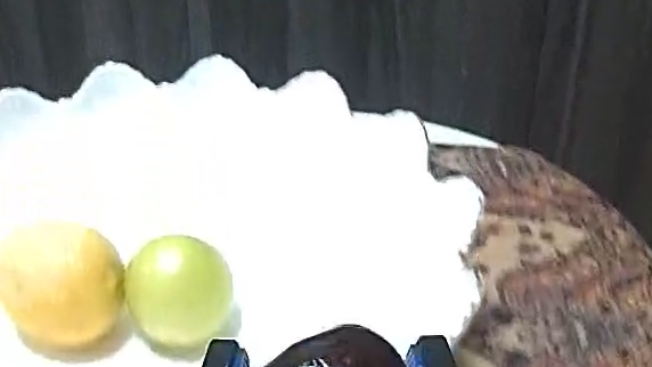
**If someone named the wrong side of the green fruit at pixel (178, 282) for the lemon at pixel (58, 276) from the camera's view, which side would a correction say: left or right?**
Left.

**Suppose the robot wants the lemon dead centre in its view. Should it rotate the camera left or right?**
Left.

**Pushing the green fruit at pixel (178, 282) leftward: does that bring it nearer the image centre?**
No.

